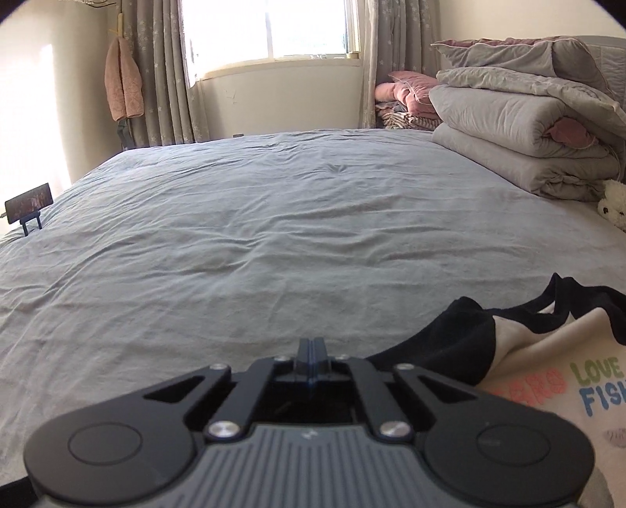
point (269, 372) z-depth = 4 in
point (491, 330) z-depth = 7 in
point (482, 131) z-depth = 25 in
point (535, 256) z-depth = 12 in
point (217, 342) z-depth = 9 in
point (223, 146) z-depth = 41 in
